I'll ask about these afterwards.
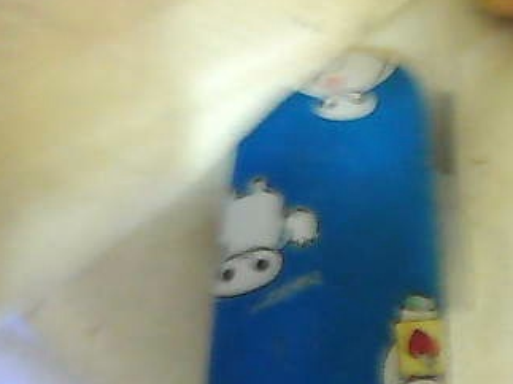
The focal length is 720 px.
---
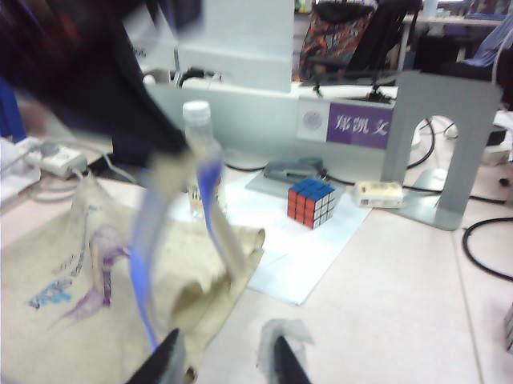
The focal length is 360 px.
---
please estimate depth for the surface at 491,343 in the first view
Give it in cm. The depth is 21.4 cm.
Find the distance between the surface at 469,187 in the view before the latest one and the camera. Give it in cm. About 22.7 cm from the camera.
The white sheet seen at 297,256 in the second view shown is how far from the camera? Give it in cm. 55.4 cm or so.
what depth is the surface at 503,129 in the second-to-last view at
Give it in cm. It's 23.0 cm away.
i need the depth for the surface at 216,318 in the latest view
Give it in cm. The depth is 45.3 cm.
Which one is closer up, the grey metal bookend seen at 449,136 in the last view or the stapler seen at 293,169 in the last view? It looks like the stapler is nearer.
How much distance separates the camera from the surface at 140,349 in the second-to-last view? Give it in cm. 23.6 cm, roughly.
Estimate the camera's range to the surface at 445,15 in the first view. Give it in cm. 24.3 cm from the camera.
